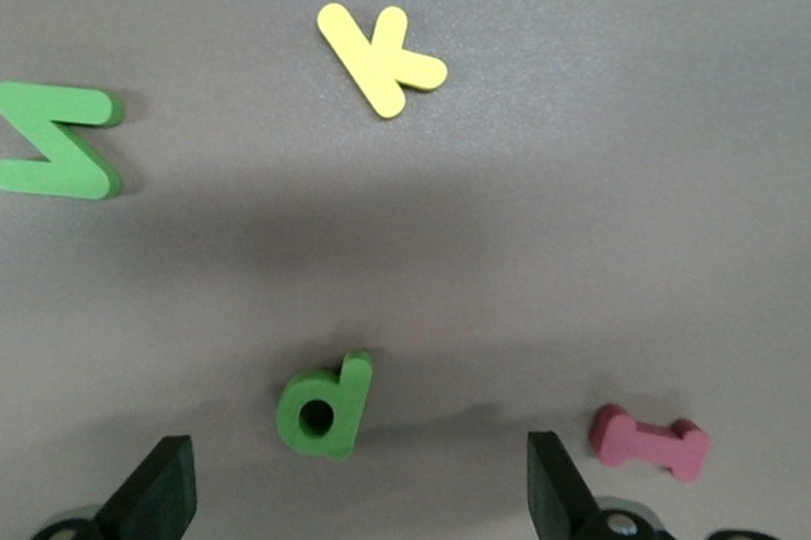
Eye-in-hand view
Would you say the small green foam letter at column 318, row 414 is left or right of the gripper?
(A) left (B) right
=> A
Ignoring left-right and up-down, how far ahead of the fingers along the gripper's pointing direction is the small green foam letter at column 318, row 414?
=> 8 millimeters
